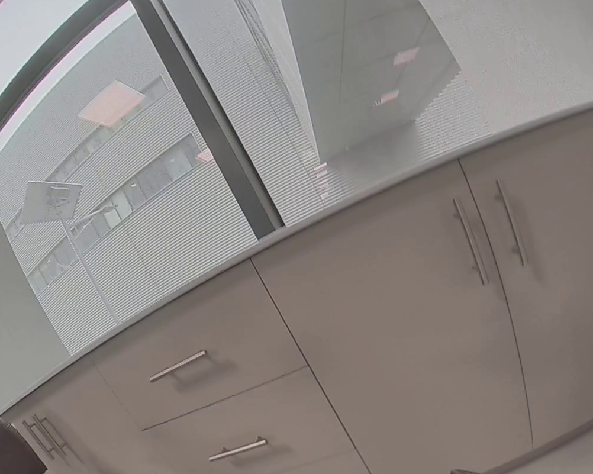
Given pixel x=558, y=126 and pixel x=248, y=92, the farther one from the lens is pixel x=248, y=92.
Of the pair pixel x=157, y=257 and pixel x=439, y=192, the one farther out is pixel x=157, y=257.
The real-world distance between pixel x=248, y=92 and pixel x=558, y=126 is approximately 83.3 centimeters.
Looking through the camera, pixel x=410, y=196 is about 47.7 centimeters away.
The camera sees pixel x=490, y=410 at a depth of 48.4 centimeters.
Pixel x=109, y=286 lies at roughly 106.6 centimeters from the camera.
